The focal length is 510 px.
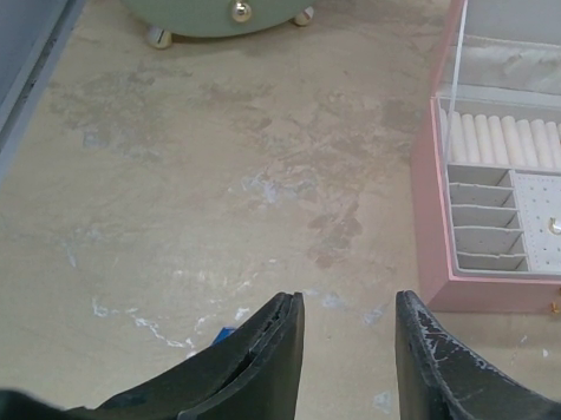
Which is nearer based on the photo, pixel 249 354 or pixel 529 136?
pixel 249 354

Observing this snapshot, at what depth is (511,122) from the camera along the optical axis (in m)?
0.44

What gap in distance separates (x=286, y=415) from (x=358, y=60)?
19.49 inches

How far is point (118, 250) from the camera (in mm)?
446

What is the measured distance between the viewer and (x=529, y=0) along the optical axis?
37.6cm

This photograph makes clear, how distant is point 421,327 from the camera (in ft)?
0.34

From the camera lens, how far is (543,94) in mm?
440

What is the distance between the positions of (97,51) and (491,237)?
1.388 ft

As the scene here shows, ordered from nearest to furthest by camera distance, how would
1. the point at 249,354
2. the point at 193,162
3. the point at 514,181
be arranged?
the point at 249,354, the point at 514,181, the point at 193,162

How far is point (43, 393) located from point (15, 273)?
0.324 ft

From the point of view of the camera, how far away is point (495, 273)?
352 millimetres

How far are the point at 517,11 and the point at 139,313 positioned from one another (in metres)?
0.39

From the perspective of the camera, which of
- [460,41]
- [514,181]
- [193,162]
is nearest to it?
[460,41]

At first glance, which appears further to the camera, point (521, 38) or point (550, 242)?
point (521, 38)

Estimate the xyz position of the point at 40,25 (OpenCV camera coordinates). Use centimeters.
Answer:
(-24.3, -19.1, 57.9)

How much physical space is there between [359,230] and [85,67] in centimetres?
31.2

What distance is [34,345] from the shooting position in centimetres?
41.1

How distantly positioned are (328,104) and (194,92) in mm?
134

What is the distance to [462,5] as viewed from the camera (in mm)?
366

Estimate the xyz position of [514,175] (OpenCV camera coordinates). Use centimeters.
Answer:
(19.7, -3.0, 40.2)

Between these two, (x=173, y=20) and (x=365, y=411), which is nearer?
(x=365, y=411)

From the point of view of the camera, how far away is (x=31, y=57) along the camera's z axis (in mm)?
561

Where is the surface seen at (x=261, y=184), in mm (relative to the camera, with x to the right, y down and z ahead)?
(-15, -23, 479)
